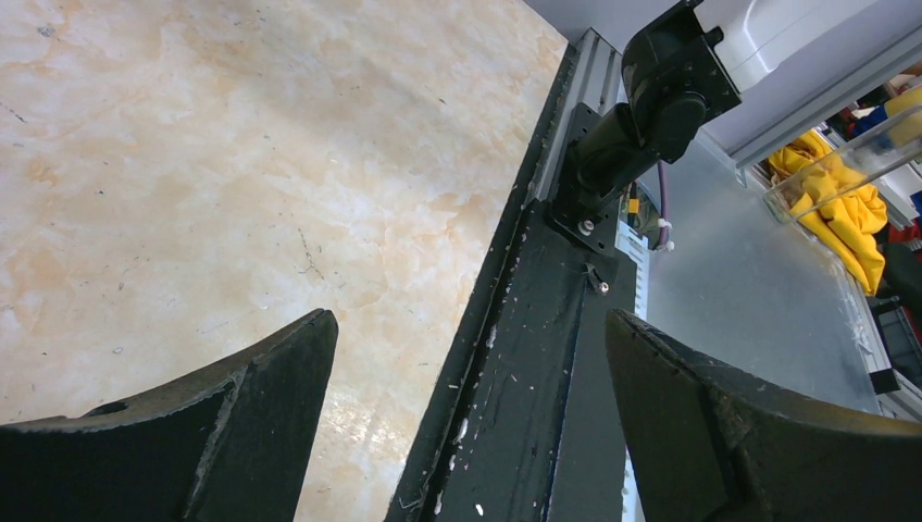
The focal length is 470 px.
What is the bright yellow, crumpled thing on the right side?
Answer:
It looks like a piece of yellow cloth.
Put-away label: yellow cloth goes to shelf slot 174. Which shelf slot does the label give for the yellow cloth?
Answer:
The label says it goes to shelf slot 174.
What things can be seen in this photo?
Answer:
Marbled surface, gripper fingers, black jointed mount, metal rails, yellow cloth, clear bin
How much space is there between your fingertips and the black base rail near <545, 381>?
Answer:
168 millimetres
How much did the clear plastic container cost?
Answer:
Can't tell from the photo
